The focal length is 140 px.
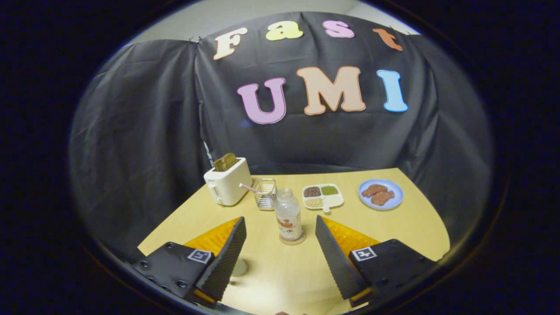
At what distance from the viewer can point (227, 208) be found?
54.8 centimetres

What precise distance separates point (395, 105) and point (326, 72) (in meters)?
0.432

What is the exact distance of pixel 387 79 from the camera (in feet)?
1.677

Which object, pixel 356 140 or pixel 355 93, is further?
pixel 356 140

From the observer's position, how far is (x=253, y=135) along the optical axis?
36.05 inches

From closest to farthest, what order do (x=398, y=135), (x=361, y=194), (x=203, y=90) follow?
(x=361, y=194) < (x=398, y=135) < (x=203, y=90)

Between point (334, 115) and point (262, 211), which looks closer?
point (262, 211)

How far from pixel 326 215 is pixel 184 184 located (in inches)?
37.65

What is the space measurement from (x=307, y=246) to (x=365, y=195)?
12.79 inches

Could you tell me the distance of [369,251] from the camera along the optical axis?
0.057 meters

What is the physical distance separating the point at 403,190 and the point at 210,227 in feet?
2.701

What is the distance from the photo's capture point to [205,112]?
93.1 cm

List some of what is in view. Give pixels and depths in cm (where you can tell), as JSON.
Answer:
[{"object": "bottle", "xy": [288, 214], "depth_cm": 30.3}, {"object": "plate", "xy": [380, 194], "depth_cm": 44.6}, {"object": "divided dish", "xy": [323, 195], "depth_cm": 53.3}, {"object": "wire basket", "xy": [266, 194]}, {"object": "toaster", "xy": [228, 181], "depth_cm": 55.1}, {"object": "coaster", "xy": [293, 240], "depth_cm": 34.3}]

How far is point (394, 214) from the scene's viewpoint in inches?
13.94

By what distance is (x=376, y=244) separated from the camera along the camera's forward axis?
6.2 centimetres

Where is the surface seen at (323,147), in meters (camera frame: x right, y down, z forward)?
(0.249, -0.066, 0.804)

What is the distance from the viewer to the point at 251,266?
26.6 centimetres

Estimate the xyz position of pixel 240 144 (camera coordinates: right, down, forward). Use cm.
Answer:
(-27.3, -10.6, 97.2)
